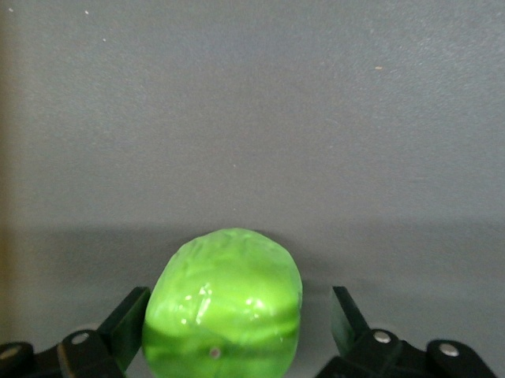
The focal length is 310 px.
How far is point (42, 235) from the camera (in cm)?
17.8
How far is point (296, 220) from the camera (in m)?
0.17
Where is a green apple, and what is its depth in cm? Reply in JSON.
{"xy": [223, 310], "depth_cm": 11.7}
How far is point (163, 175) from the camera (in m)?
0.17
